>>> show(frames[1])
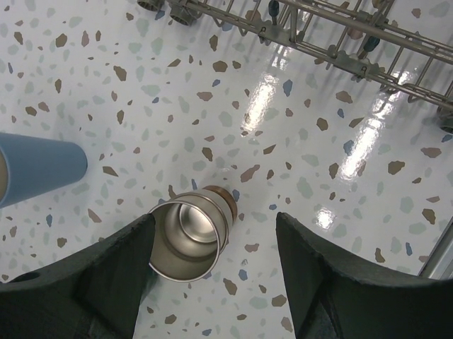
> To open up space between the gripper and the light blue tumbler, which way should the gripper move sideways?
right
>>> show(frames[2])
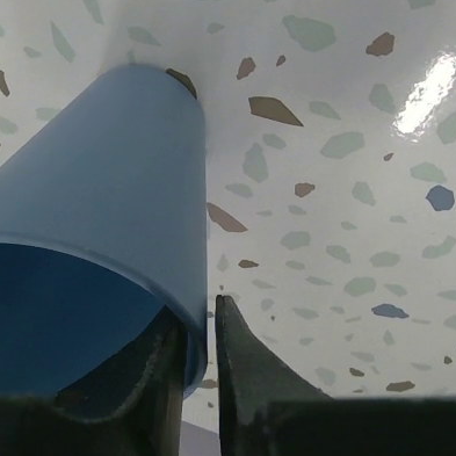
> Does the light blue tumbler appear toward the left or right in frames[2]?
left
